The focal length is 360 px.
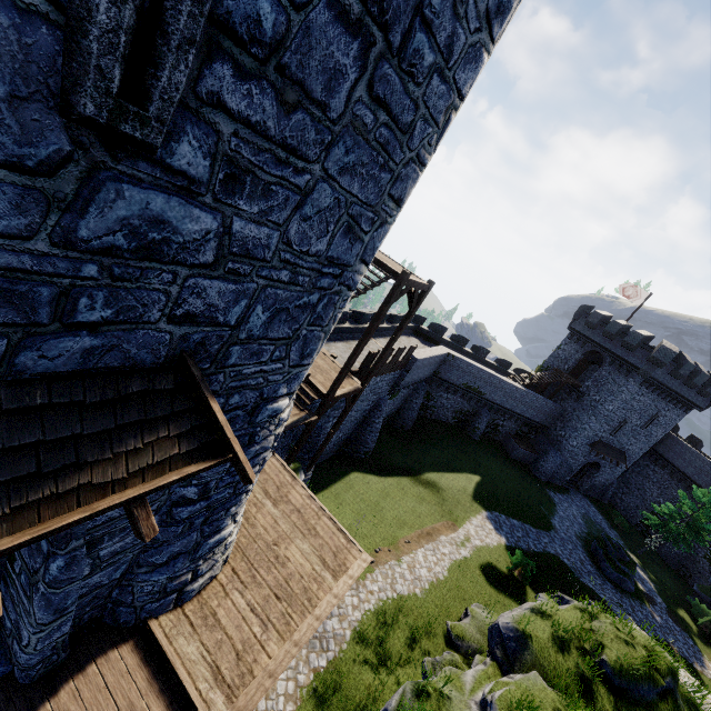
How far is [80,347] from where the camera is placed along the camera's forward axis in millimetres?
2852

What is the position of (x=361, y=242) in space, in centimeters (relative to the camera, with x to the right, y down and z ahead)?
(8, -156, 491)

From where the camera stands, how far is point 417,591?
16.9 m

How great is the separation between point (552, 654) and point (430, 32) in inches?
663

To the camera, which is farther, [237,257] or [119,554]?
[119,554]

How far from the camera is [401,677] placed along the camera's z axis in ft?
42.9

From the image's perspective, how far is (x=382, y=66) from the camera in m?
3.31

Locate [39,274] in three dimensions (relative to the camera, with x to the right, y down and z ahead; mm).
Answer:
(-2075, -529, 2334)

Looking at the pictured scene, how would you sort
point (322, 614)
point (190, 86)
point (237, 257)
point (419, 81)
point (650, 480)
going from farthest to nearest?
point (650, 480)
point (322, 614)
point (419, 81)
point (237, 257)
point (190, 86)

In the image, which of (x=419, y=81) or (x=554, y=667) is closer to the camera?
(x=419, y=81)

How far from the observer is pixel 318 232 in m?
4.11

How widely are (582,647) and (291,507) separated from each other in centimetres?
1210

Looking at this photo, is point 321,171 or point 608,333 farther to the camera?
point 608,333

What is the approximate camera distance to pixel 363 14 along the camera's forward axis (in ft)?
9.40

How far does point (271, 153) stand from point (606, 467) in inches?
1886

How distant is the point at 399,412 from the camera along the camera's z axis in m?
34.0

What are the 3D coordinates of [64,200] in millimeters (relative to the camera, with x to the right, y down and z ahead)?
(-1788, -954, 2188)

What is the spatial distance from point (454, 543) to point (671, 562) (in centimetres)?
3187

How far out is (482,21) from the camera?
3.94m

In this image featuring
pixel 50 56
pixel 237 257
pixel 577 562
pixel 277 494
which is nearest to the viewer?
pixel 50 56

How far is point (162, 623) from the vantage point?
6.40 m

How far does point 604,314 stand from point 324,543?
132 ft

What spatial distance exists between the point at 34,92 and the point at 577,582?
103ft
